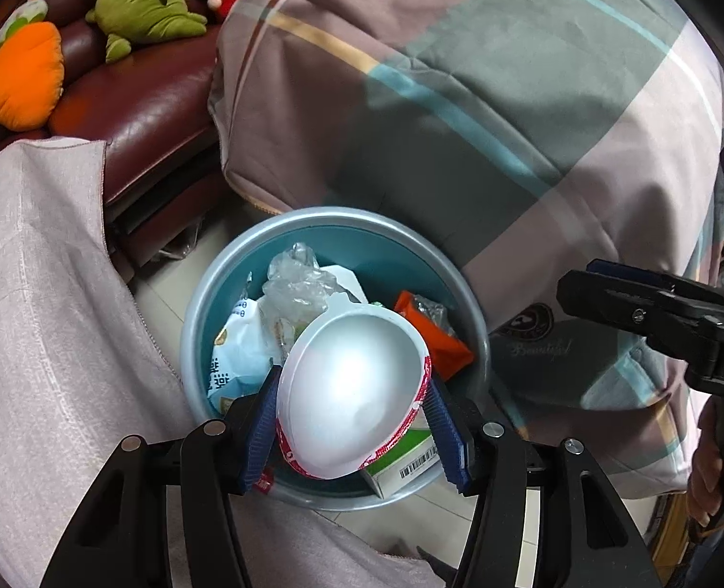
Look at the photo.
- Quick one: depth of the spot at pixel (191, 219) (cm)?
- 53.9 centimeters
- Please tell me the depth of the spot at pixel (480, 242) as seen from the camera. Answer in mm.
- 219 millimeters
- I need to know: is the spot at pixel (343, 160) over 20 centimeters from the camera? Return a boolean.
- true
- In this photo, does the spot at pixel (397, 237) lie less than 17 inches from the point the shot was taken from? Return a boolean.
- true
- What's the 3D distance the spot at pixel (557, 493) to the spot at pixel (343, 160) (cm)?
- 27.8 centimeters
